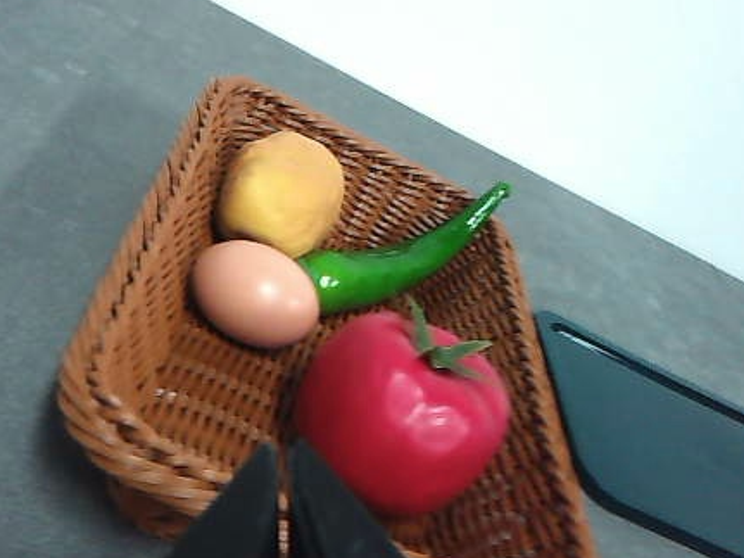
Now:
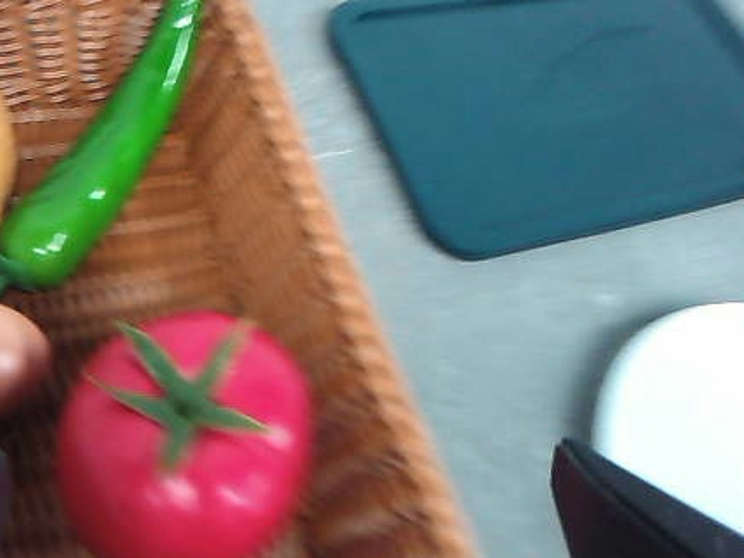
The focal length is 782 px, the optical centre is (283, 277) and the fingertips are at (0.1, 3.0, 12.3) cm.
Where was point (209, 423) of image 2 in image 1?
[450, 368]
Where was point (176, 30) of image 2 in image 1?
[465, 226]
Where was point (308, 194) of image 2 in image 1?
[530, 341]
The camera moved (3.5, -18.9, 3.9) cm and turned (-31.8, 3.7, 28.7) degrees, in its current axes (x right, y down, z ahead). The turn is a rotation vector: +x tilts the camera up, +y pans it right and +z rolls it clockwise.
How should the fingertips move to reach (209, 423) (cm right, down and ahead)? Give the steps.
Same point in image 1: (450, 368)
Lens distortion: small
Without the rotation = (450, 368) rotated by (31.8, -3.7, -28.7) degrees = (324, -163)
Disparity in y = -163 - 423 = -586 px
Pixels from centre = -163 - 277 = -440 px
Depth = (focal length * move down - pixels from centre * move ahead) / disparity = (782 * (-18.9) - (-440) * 3.9) / (-586) = (-14779.8 - (-1716)) / (-586) = -13063.8 / (-586) = 22.3 cm
Right of the camera = (x - centre x) * depth / focal length = (209 - 283) * 22.3 / 782 = -2.1 cm
Down from the camera = (y - centre y) * depth / focal length = (423 - 277) * 22.3 / 782 = 4.2 cm
Offset = (right, down, depth) - fingertips = (-2.1, 4.2, 22.3) - (0.1, 3.0, 12.3) = (-2.2, 1.2, 10.0) cm
Between the fingers? no
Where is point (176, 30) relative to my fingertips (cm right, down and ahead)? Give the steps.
Same point in image 1: (465, 226)
Lens distortion: small
Without the rotation = (465, 226) rotated by (31.8, -3.7, -28.7) degrees = (268, -355)
Disparity in y = -355 - 30 = -385 px
Pixels from centre = -355 - 277 = -632 px
Depth = (focal length * move down - pixels from centre * move ahead) / disparity = (782 * (-18.9) - (-632) * 3.9) / (-385) = (-14779.8 - (-2464.8)) / (-385) = -12315 / (-385) = 32.0 cm
Right of the camera = (x - centre x) * depth / focal length = (176 - 283) * 32.0 / 782 = -4.4 cm
Down from the camera = (y - centre y) * depth / focal length = (30 - 277) * 32.0 / 782 = -10.1 cm
Offset = (right, down, depth) - fingertips = (-4.4, -10.1, 32.0) - (0.1, 3.0, 12.3) = (-4.5, -13.1, 19.7) cm
Between the fingers? no
